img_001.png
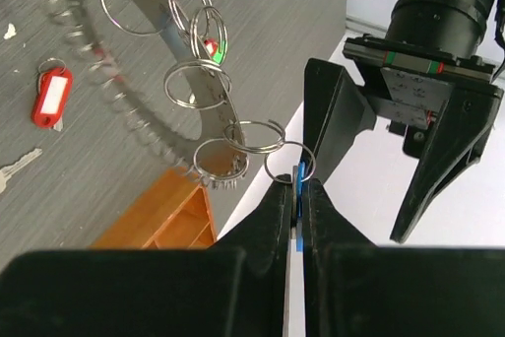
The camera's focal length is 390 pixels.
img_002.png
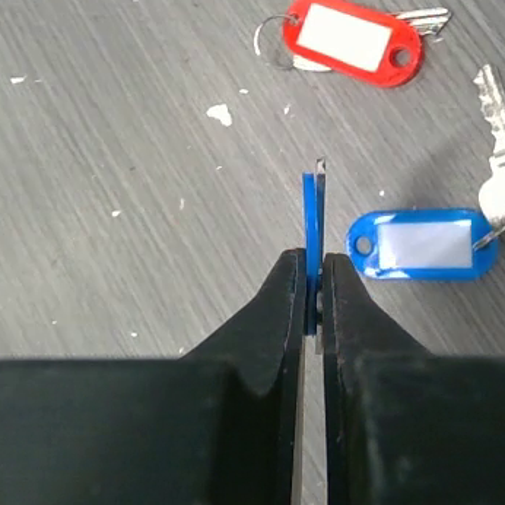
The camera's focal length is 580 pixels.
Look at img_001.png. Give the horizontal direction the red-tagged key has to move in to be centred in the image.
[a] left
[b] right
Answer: b
